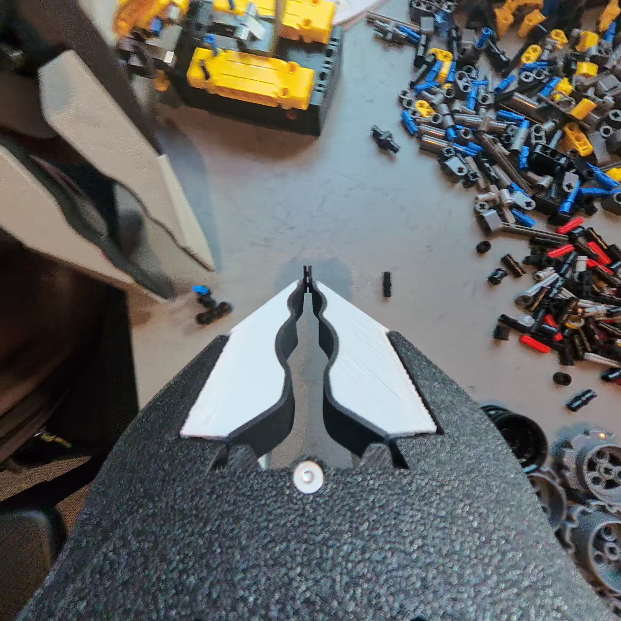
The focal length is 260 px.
I need to know which is nearer the camera, the point at (140,584) or the point at (172,104). point at (140,584)
I'd like the distance from the camera to the point at (258,261). Answer in cm. Leave out the unit. 17.7
I need to know: is the point at (427,461) over 14 cm from the camera? True or false? False
